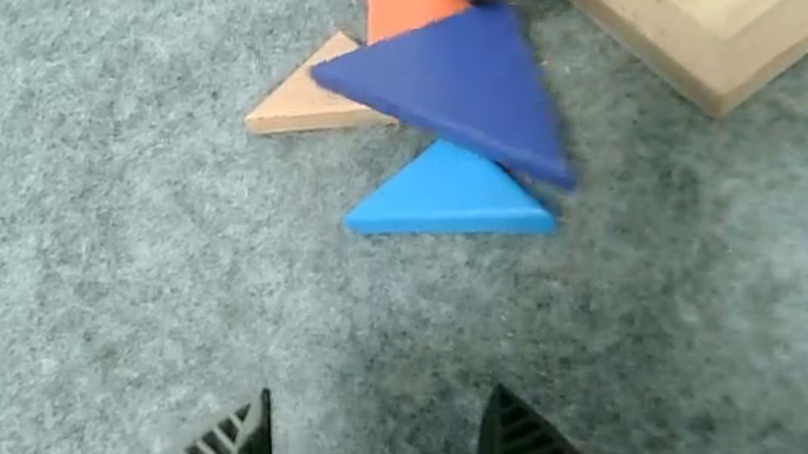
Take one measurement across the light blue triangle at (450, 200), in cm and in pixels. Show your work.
Actual size ≈ 1.9 cm
Edges: (450, 144), (450, 233)
Size in the image = 233 - 144 = 89 px
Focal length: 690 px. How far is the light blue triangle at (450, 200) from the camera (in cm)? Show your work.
Distance = focal length × actual size / size in the image = 690 × 1.9 / 89 = 14.7 cm
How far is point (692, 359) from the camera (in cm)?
12.9
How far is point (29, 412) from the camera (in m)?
0.169
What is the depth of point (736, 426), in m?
0.125
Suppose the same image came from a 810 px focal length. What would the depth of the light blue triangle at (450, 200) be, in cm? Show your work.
Distance = focal length × actual size / size in the image = 810 × 1.9 / 89 = 17.3 cm
